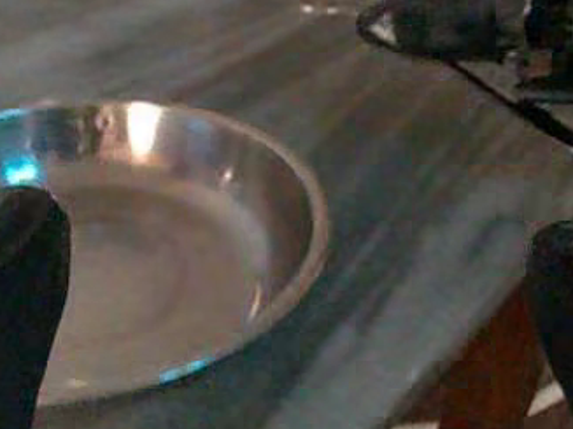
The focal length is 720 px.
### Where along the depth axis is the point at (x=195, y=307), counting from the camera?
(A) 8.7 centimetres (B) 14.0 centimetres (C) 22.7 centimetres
C

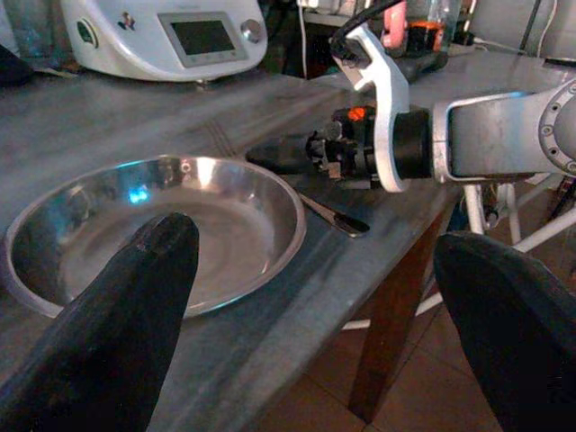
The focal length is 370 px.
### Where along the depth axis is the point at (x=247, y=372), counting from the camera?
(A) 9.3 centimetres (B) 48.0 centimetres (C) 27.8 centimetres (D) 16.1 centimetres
D

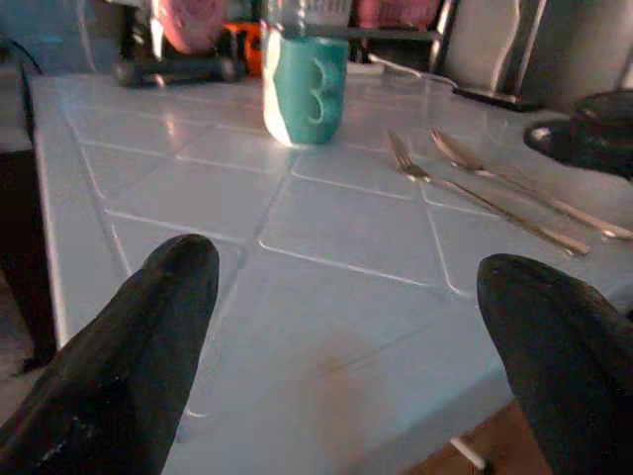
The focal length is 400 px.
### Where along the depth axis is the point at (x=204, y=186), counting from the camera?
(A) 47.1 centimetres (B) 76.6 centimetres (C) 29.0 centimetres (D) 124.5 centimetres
C

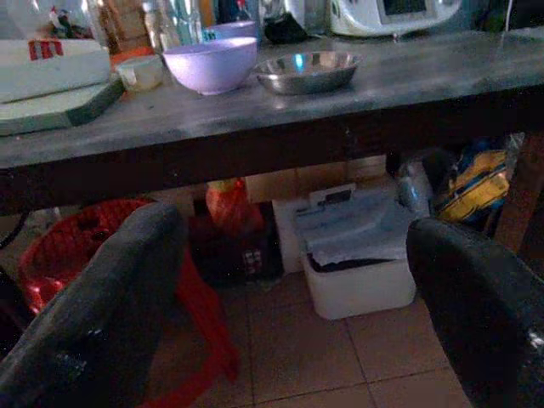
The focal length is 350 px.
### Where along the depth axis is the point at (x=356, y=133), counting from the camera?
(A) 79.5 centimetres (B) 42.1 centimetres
B

